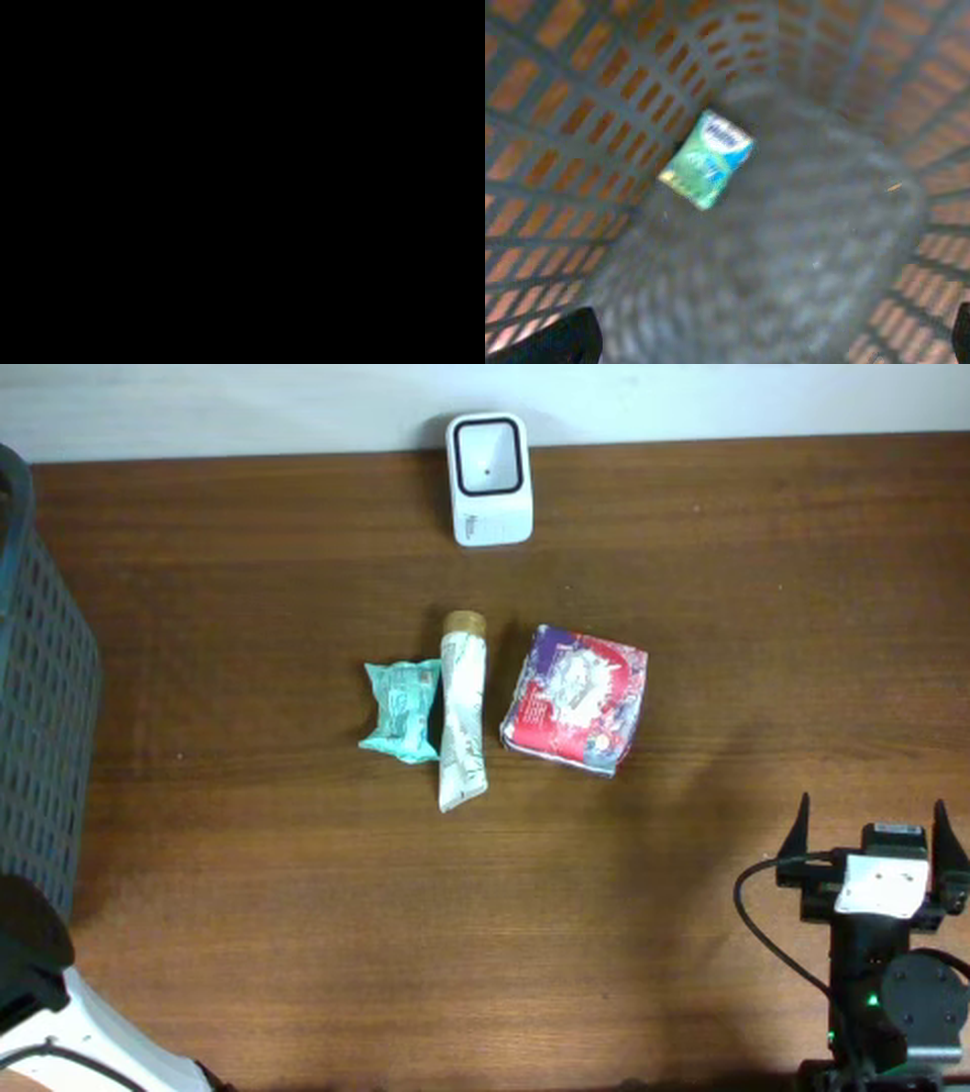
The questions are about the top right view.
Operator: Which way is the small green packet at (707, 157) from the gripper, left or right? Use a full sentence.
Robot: Aligning the TCP with the small green packet at (707, 157) requires a shift to the left.
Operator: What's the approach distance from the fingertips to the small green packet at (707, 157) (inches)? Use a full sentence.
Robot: The approach depth from the fingertips to the small green packet at (707, 157) is about 8.7 inches.
